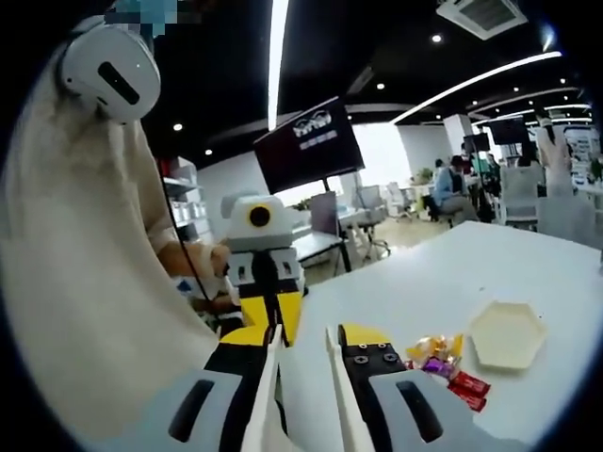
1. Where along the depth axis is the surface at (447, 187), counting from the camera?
It's roughly 1.98 m from the lens.
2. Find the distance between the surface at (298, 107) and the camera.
Approximately 3.39 m.
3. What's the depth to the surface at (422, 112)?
It's about 4.14 m away.
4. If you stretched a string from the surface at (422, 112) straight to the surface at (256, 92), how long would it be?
Straight line: 4.52 m.
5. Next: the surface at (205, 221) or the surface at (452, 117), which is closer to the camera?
The surface at (205, 221) is in front.
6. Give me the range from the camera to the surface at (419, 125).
Estimated at 4.64 m.
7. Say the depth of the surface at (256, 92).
About 2.59 m from the camera.
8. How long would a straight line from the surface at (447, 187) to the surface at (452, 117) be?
Close to 4.52 m.
